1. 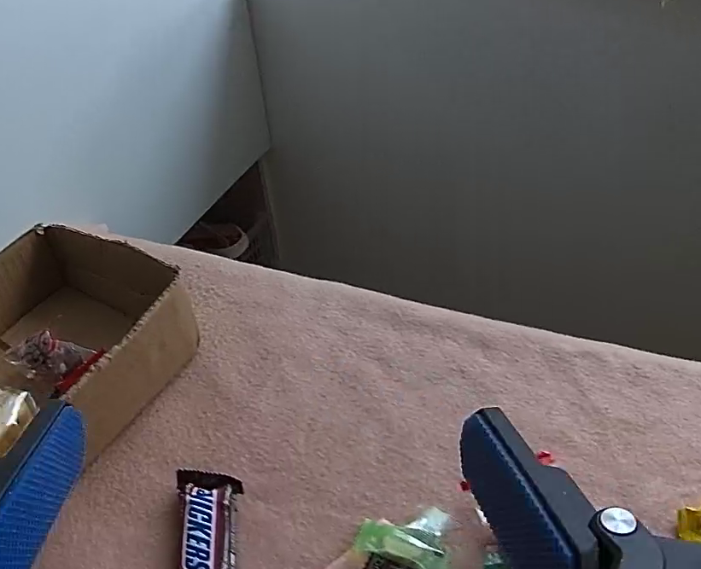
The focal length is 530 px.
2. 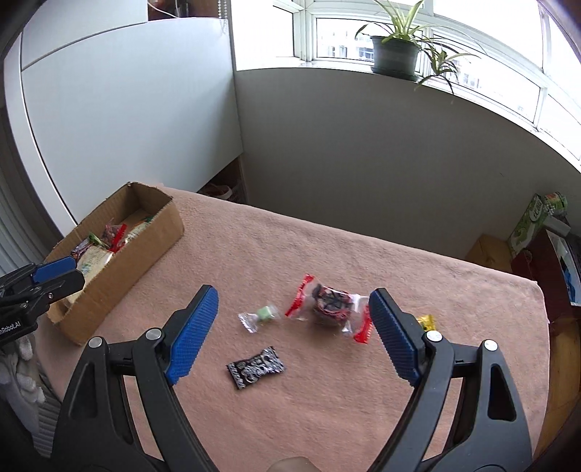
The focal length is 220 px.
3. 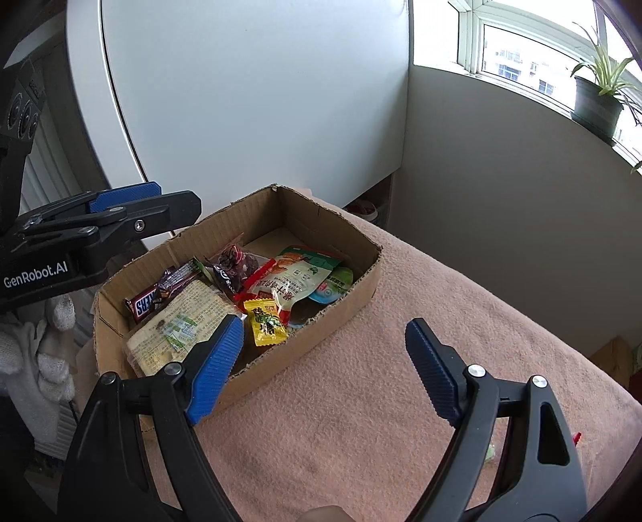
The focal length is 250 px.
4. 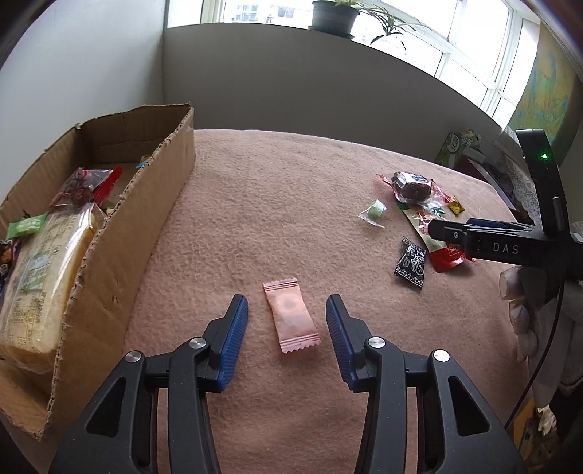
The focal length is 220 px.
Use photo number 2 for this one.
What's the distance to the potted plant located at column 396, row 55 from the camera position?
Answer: About 40.8 cm
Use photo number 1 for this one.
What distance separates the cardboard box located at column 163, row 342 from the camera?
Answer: About 29.8 cm
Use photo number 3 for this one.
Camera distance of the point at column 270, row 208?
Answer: About 29.4 cm
